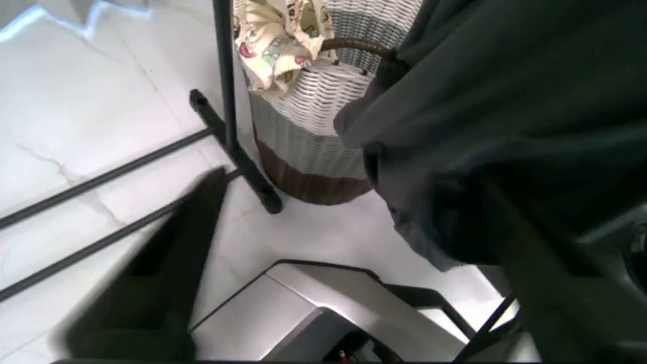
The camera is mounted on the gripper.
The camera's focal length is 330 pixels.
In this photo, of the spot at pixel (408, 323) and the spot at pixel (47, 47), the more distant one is the spot at pixel (47, 47).
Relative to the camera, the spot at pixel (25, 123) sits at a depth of 76.3 centimeters.
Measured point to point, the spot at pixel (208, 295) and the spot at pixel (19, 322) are 32.7 centimeters apart.
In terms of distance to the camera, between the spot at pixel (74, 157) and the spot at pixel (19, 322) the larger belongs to the spot at pixel (74, 157).
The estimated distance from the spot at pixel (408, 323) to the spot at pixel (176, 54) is 93.0 centimeters.
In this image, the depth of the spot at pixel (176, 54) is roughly 95.2 centimeters.
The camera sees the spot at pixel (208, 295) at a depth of 67.3 centimeters.
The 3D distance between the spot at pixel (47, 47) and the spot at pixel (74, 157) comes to 36.2 centimeters.
